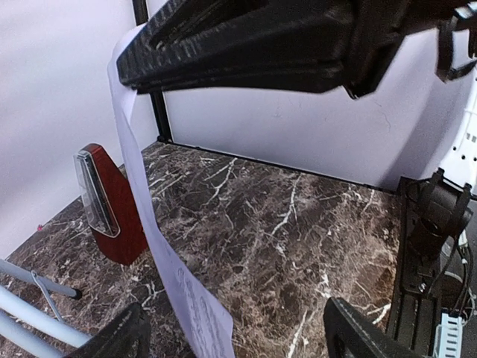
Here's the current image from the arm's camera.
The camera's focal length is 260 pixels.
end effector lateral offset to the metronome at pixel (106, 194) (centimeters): left by 19.2
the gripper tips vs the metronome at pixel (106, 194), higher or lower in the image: lower
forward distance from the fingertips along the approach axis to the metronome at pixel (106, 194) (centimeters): 25.0
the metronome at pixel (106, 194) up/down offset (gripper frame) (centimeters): down by 7.6
